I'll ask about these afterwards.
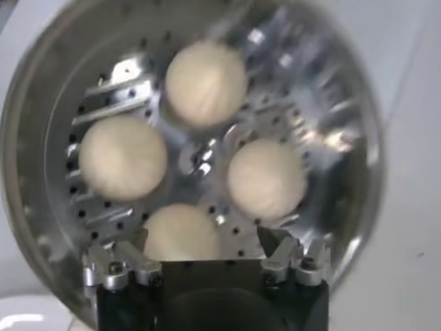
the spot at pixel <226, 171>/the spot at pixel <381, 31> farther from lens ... the spot at pixel <381, 31>
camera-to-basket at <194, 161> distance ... 29.1 cm
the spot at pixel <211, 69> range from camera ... 24.7 cm
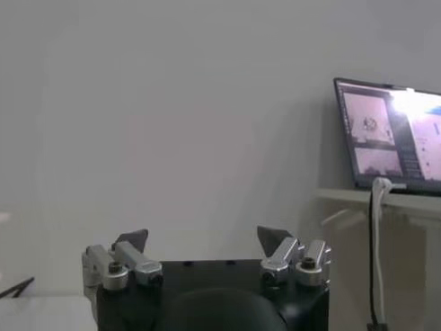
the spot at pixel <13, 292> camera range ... 49.8 cm
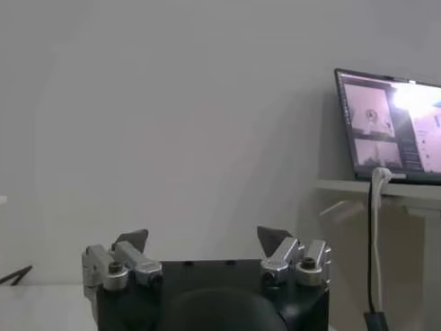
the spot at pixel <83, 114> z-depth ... 56.5 cm
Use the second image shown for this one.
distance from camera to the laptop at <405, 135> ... 72.2 cm
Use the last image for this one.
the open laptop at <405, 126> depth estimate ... 72.0 cm
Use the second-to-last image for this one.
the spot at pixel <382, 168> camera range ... 65.8 cm
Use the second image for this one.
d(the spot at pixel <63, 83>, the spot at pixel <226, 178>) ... 38.7 cm
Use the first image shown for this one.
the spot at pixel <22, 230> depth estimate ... 19.0 cm
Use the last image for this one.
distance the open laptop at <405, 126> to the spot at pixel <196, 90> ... 49.2 cm
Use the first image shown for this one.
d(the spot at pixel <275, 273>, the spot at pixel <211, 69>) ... 16.8 cm
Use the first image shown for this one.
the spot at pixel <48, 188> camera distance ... 24.8 cm
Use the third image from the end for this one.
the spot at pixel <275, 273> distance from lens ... 15.4 cm
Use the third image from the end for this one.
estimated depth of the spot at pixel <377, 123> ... 26.5 cm
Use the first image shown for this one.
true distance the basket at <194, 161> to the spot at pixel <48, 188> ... 13.5 cm
